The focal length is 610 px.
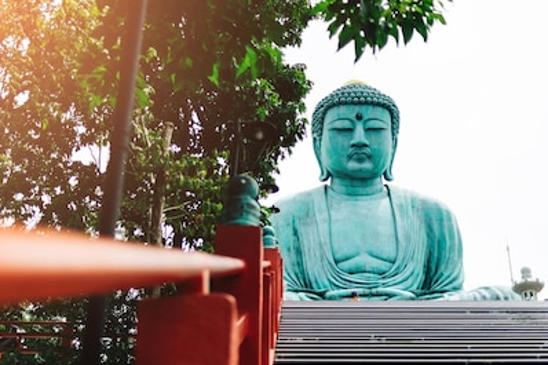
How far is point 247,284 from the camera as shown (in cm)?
242

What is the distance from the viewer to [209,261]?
1.25 m

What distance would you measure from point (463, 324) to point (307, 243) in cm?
561

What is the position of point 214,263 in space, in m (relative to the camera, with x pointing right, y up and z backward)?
(-0.13, -0.17, -1.28)

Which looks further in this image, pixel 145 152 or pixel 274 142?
pixel 274 142

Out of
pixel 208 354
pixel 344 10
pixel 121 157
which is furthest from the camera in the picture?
pixel 344 10

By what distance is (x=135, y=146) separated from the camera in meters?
11.4

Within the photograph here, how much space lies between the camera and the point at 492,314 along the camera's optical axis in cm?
712

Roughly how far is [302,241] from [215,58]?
298 inches

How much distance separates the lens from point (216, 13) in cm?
451

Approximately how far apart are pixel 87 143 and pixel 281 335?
975cm

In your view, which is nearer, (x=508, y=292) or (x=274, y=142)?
(x=508, y=292)

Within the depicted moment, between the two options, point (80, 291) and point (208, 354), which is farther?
point (208, 354)

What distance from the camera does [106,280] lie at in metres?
0.68

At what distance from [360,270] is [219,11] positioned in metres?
8.12

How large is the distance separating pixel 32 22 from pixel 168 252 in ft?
25.5

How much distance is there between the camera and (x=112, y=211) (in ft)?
8.76

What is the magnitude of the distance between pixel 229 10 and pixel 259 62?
2.08 ft

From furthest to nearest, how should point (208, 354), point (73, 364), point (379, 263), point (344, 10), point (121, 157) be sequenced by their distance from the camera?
1. point (379, 263)
2. point (73, 364)
3. point (344, 10)
4. point (121, 157)
5. point (208, 354)

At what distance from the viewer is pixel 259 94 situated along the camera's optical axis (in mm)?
13750

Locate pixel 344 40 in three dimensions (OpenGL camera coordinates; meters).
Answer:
(0.47, 0.94, -4.09)

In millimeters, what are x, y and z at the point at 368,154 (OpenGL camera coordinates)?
(1915, 554, -12475)

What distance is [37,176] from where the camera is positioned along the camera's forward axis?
45.1ft
